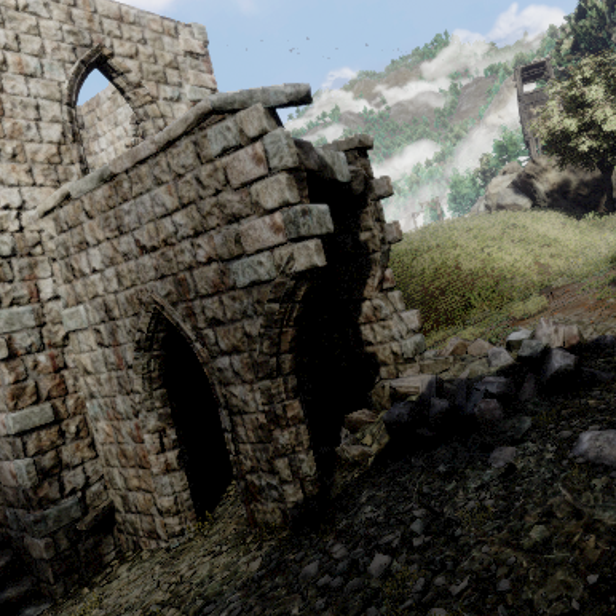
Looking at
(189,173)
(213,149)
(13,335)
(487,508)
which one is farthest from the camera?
(13,335)

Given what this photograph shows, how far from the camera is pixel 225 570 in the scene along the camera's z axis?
6872 mm

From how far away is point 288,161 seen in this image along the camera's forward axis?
586 cm

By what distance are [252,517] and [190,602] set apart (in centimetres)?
122

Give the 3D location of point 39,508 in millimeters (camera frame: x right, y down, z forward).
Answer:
(-4259, 3202, 9310)

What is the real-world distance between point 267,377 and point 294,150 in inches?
112

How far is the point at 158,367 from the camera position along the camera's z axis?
8604mm

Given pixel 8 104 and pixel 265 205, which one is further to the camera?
pixel 8 104

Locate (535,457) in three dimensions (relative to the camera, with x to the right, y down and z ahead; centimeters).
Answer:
(253, 165, 547)

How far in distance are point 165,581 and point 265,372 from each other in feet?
10.6

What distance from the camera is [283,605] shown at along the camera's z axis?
17.8ft

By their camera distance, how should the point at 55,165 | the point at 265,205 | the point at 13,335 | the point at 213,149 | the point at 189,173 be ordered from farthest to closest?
the point at 55,165, the point at 13,335, the point at 189,173, the point at 213,149, the point at 265,205

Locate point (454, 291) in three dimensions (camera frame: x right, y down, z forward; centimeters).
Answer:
(448, -53, 1511)

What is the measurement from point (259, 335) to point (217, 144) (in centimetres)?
246

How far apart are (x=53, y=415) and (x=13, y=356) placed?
3.86ft

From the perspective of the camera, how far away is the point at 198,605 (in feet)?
20.9

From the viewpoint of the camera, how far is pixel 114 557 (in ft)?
32.9

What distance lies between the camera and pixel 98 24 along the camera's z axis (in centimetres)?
1114

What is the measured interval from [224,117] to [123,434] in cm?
573

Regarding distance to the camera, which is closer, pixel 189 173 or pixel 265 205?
pixel 265 205

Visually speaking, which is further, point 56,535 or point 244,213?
point 56,535

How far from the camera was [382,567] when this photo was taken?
5.11m

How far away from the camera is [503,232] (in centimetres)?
1651
